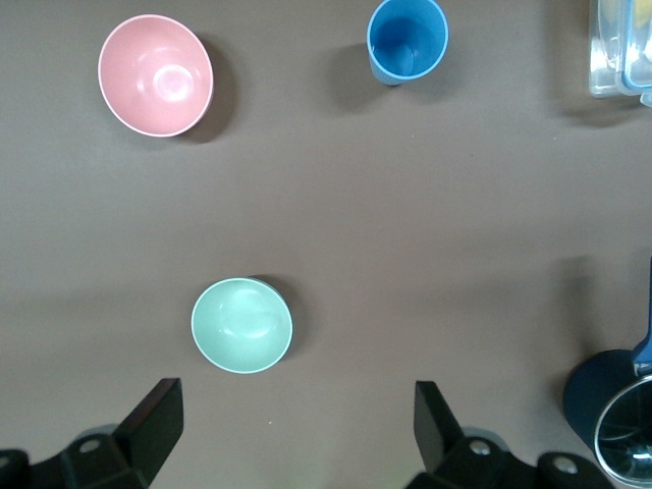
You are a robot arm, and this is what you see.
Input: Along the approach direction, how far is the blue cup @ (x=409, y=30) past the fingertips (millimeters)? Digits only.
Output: 332
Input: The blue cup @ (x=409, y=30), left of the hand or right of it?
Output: right
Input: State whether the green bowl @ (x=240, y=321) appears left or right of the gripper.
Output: left
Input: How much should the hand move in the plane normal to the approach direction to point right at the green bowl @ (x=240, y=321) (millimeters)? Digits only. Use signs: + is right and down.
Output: [-113, 97]
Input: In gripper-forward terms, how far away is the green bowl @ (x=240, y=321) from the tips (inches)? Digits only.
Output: 15.9
